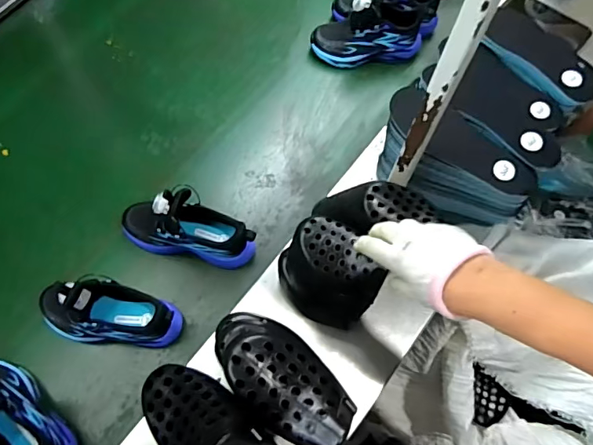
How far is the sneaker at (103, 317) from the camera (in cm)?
64.3
